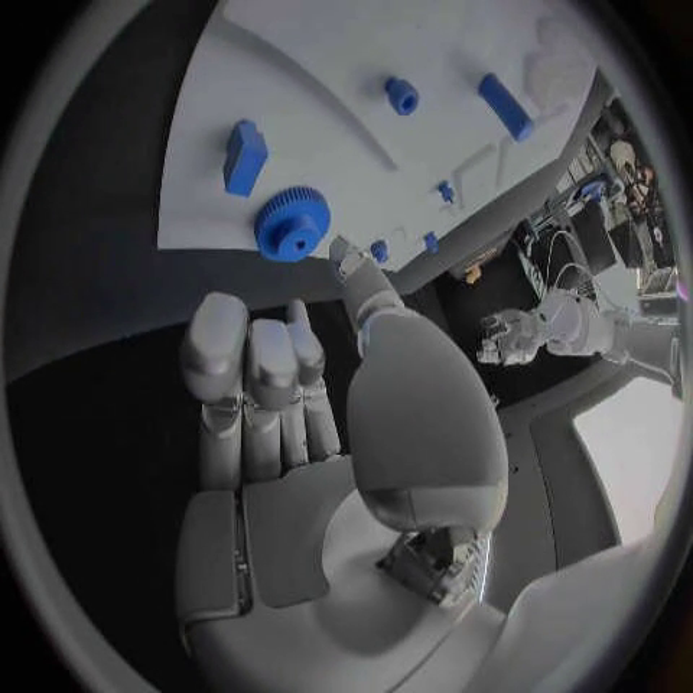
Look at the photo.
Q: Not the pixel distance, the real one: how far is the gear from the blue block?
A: Approximately 0.06 m.
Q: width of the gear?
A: Approximately 0.06 m.
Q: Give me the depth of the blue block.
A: Approximately 0.06 m.
